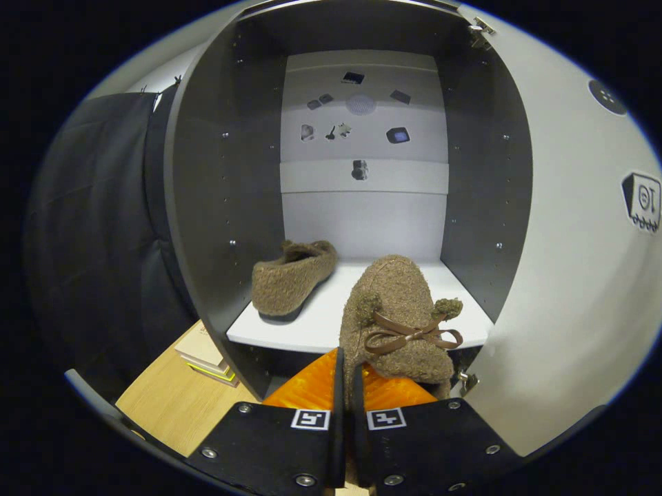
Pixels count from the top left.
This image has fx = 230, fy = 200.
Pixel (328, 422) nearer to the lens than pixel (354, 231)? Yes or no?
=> Yes.
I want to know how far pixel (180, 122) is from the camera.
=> About 0.146 m.
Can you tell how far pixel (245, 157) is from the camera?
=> About 0.280 m.
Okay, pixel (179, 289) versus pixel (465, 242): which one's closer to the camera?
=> Pixel (465, 242).
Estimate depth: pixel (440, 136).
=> About 0.365 m.
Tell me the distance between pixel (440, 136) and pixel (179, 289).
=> About 1.074 m.
